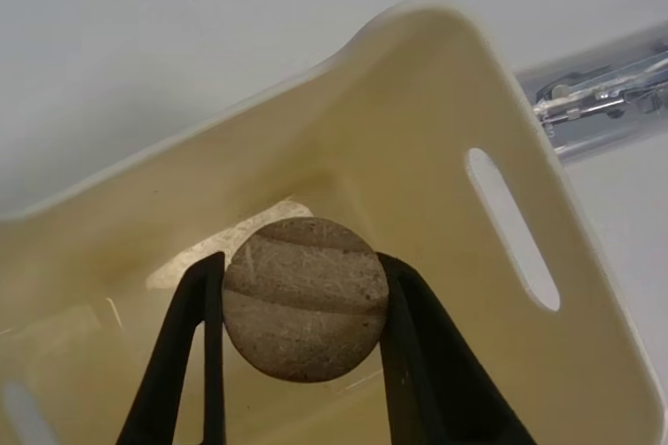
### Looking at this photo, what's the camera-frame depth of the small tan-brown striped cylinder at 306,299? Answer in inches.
Roughly 4.4 inches.

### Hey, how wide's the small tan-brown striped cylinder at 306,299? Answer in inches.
Roughly 1.3 inches.

